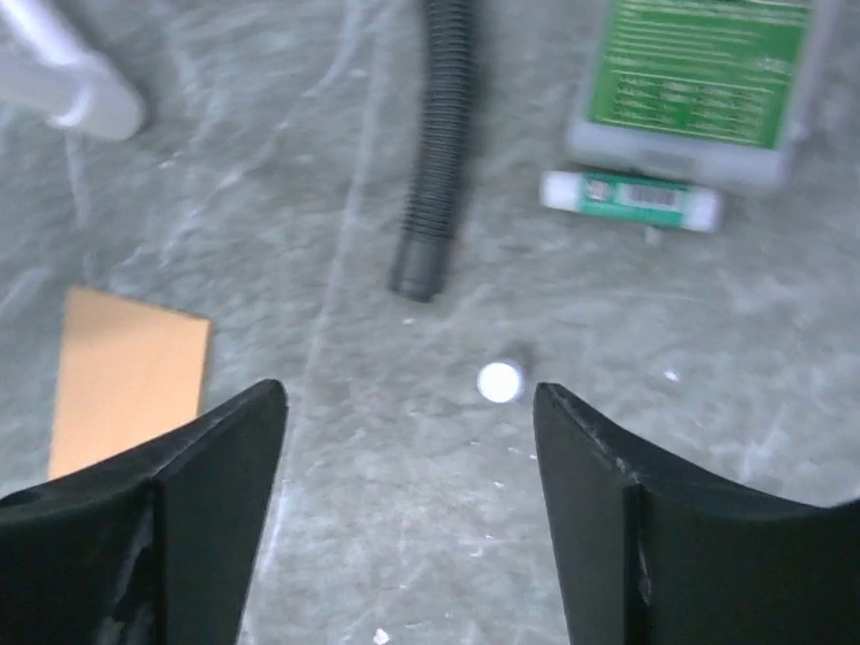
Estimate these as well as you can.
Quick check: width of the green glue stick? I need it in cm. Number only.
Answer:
1.9
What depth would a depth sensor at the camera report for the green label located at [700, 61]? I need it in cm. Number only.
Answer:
22.8
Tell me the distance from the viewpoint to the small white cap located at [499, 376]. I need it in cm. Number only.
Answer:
28.3
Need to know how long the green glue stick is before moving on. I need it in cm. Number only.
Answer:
7.9
